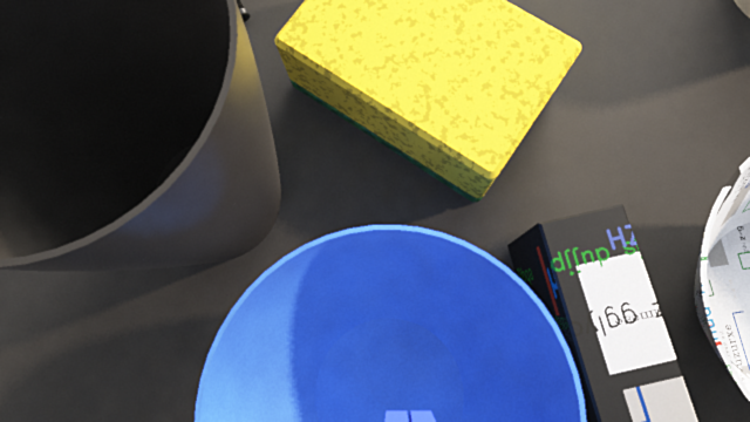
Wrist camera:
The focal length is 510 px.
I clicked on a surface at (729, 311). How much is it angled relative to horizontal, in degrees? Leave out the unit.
0
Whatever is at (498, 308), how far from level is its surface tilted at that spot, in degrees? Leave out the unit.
66
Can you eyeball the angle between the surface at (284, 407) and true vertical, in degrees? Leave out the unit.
39
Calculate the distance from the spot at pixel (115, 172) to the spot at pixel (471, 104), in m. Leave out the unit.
0.130
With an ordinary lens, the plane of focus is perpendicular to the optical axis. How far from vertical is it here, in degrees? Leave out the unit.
77
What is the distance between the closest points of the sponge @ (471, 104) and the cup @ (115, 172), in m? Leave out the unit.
0.025
